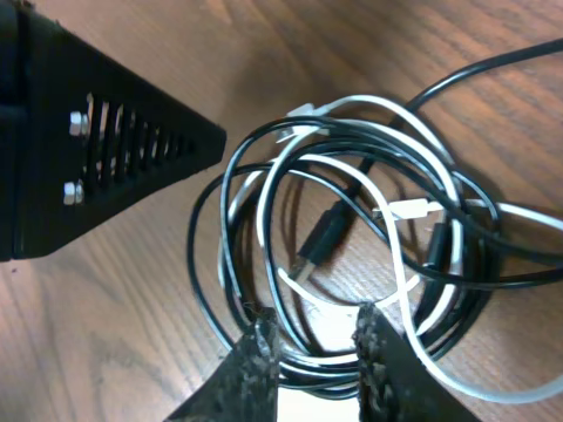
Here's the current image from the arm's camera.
- How far is the surface at (316,372) to the surface at (282,367)?
- 1.8 centimetres
- Which lies at the greater depth: the surface at (554,178) or the surface at (33,181)?
- the surface at (554,178)
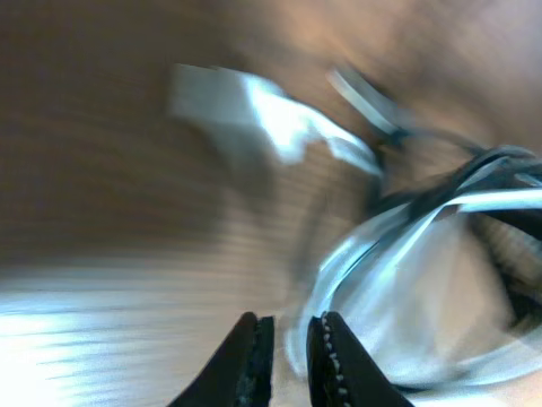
- How far is the surface at (163,190) to the surface at (477,227)?
- 17.7 centimetres
- Which lies at the greater depth: the surface at (197,114) or the surface at (444,96)?
- the surface at (444,96)
